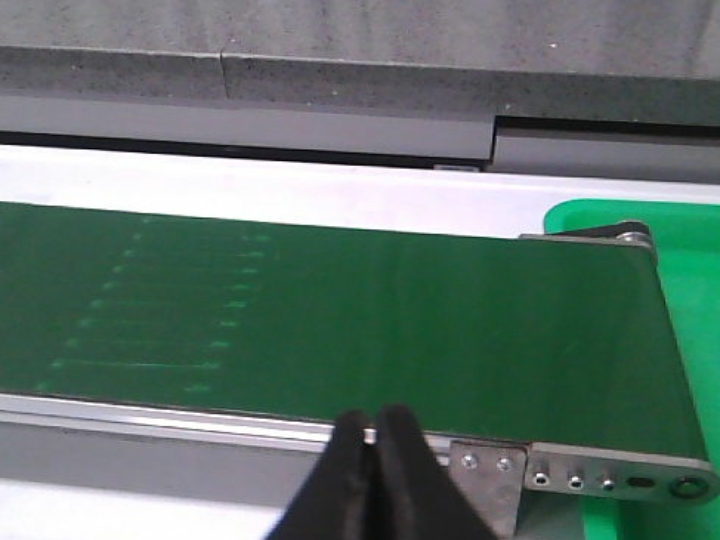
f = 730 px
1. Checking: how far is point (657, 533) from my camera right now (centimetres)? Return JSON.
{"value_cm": 36}
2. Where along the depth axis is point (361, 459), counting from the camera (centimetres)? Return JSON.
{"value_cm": 9}
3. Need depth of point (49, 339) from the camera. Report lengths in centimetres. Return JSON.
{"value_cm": 38}
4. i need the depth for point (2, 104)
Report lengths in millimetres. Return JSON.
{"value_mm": 633}
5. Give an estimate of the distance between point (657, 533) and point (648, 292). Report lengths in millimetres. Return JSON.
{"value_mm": 123}
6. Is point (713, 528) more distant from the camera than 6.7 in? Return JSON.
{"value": true}
